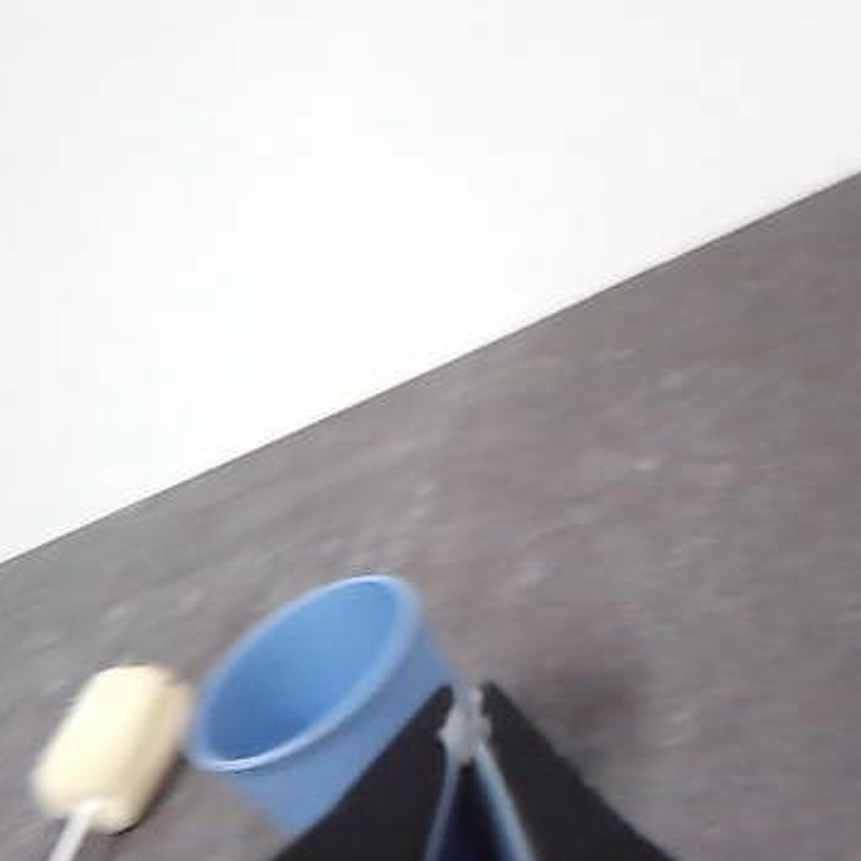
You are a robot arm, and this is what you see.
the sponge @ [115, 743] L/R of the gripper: left
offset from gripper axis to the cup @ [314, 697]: left 5.3 centimeters and down 13.1 centimeters
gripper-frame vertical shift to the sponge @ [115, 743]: down 22.6 centimeters
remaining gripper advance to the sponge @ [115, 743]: 33.3 centimeters
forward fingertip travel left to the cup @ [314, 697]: 21.7 centimeters
